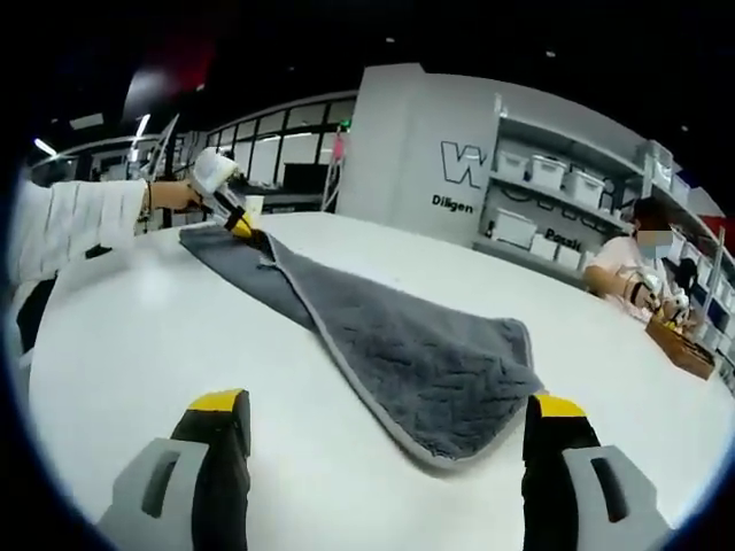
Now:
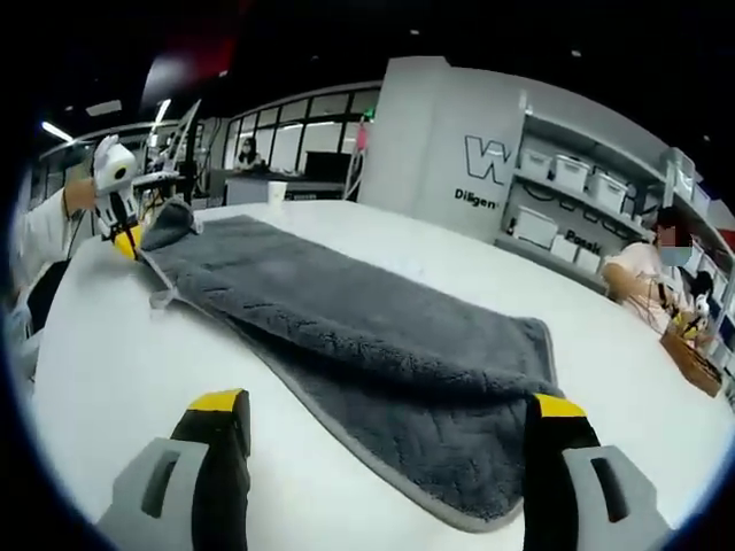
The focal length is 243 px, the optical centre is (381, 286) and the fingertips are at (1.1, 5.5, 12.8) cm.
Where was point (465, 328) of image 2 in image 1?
[440, 332]
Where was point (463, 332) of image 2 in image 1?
[438, 336]
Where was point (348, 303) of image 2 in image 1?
[331, 308]
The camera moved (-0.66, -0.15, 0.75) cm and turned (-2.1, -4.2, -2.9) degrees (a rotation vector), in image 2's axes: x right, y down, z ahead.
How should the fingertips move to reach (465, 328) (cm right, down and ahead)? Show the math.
In image 1: (440, 332)
Lens distortion: small
With the camera's turn undone = (440, 332) rotated by (2.1, 4.2, 2.9) degrees = (457, 327)
Disparity in x = 457 - 465 = -8 px, too small to triangulate
Depth by eye ≈ 27.8 cm
Right of the camera ≈ 10.1 cm
Down from the camera ≈ 5.2 cm
Offset = (right, down, depth) - fingertips = (10.1, 5.2, 27.8) - (1.1, 5.5, 12.8) = (9.0, -0.3, 15.0) cm
Is that point where the fingertips would close? no
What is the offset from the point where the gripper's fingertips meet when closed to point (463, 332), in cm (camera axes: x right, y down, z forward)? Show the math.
In image 1: (438, 336)
Lens distortion: small
With the camera's turn undone = (438, 336) rotated by (2.1, 4.2, 2.9) degrees = (454, 331)
Disparity in x = 454 - 463 = -9 px, too small to triangulate
Depth by eye ≈ 26.9 cm
Right of the camera ≈ 9.5 cm
Down from the camera ≈ 5.4 cm
Offset = (right, down, depth) - fingertips = (9.5, 5.4, 26.9) - (1.1, 5.5, 12.8) = (8.4, -0.1, 14.1) cm
Is that point where the fingertips would close? no
